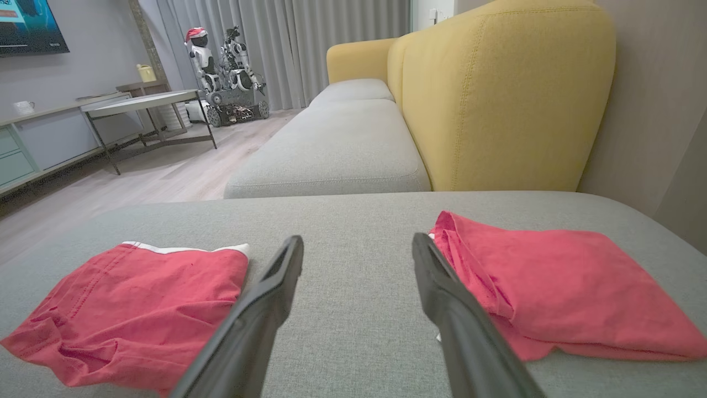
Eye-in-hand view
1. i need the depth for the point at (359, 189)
Around 68.0 cm
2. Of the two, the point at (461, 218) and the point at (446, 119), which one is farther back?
The point at (446, 119)
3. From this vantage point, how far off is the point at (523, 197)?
Around 47.2 cm
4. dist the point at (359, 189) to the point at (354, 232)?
Around 30.8 cm
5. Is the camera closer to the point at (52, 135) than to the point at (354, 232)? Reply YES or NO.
NO
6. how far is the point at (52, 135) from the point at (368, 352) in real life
Around 270.9 cm
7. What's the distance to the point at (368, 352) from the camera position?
Around 24.1 cm
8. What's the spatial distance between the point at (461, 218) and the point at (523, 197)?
Around 23.6 cm
